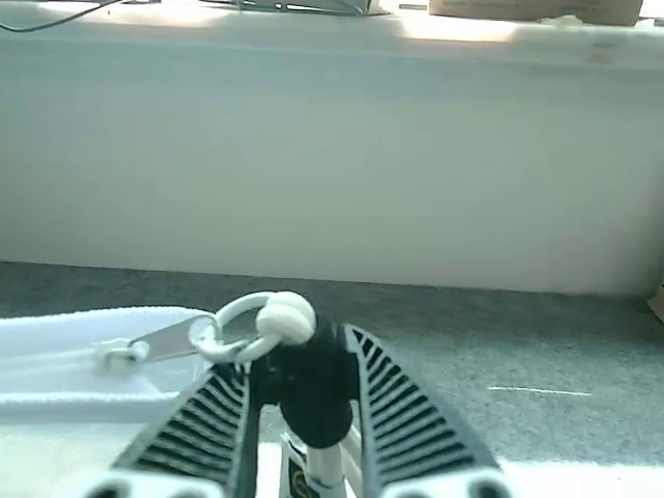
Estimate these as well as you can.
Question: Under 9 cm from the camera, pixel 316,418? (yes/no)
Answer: No

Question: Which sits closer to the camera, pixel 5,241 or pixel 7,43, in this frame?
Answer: pixel 7,43

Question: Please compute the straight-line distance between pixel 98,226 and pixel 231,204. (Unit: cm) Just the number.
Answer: 26.0

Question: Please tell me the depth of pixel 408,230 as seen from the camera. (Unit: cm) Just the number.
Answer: 86.3

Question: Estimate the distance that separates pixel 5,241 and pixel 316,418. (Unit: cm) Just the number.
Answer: 101.0

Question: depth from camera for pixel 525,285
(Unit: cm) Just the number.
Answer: 91.5

